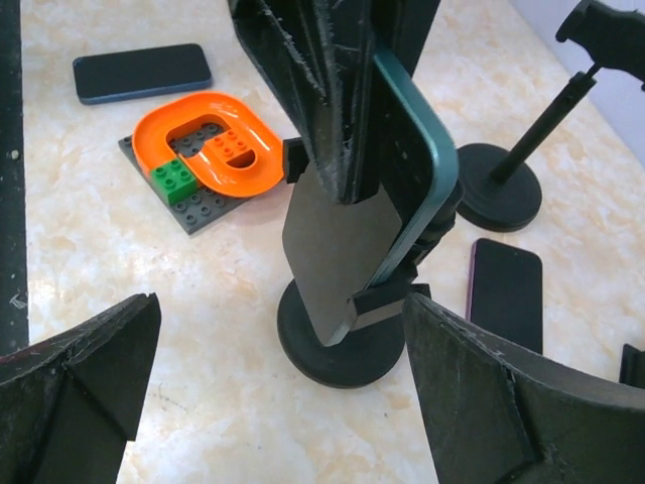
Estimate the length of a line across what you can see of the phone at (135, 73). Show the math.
Real size: about 14.4 cm
Edges: (76, 82), (206, 63)
Apparent size = sqrt((206 - 76)^2 + (82 - 63)^2) = 131 px
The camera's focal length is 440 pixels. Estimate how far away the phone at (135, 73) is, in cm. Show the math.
Distance from the camera = focal length * real size / apparent size = 440 * 14.4 / 131 = 48.4 cm
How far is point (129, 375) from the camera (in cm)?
12.1
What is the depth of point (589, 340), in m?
0.412
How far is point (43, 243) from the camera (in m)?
0.384
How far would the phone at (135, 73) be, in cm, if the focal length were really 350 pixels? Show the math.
Distance from the camera = focal length * real size / apparent size = 350 * 14.4 / 131 = 38.5 cm
